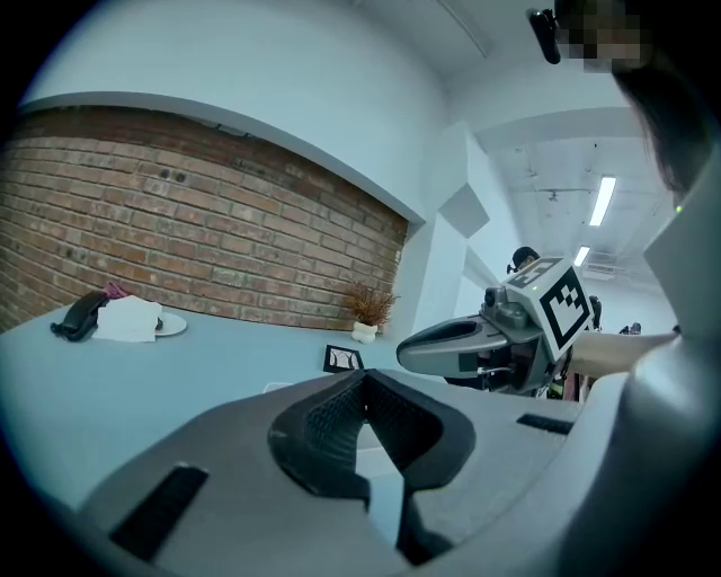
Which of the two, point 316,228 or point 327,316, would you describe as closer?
point 316,228

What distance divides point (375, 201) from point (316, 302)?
585 mm

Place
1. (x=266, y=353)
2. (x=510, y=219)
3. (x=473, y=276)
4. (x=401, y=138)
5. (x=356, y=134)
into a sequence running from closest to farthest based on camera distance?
(x=266, y=353) < (x=356, y=134) < (x=401, y=138) < (x=473, y=276) < (x=510, y=219)

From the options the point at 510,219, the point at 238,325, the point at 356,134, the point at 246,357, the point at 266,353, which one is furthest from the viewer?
the point at 510,219

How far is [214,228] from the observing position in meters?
0.457

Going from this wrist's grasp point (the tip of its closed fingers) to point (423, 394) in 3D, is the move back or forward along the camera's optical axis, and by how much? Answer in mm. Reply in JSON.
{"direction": "back", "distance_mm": 42}

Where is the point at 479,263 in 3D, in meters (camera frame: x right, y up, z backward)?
(1.088, 0.226, -1.389)

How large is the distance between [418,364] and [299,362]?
14.10 inches

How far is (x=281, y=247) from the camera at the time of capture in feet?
1.979

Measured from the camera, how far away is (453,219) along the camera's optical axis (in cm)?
87.9

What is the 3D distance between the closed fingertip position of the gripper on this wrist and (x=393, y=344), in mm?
744

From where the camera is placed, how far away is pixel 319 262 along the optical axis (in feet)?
2.292

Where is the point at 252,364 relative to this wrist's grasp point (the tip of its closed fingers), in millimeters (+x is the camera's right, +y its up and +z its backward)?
(-255, -122, -217)

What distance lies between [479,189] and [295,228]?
3.244ft

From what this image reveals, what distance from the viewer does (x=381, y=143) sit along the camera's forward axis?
0.631 meters

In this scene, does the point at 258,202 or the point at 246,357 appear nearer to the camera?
the point at 246,357

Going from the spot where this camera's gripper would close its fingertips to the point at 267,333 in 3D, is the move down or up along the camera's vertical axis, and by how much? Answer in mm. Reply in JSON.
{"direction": "down", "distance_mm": 101}

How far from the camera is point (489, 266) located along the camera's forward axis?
58.71 inches

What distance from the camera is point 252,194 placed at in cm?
51.1

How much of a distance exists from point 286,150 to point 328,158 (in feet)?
0.624

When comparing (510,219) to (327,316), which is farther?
(510,219)

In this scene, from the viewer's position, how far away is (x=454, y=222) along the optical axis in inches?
35.50

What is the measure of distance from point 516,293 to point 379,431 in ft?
0.534

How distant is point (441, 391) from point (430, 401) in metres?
0.012

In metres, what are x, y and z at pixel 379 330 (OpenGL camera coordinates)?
(0.097, -0.247, -0.947)

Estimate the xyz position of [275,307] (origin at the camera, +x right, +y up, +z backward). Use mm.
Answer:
(-337, -77, -618)

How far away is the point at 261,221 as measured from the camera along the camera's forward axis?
54.7 cm
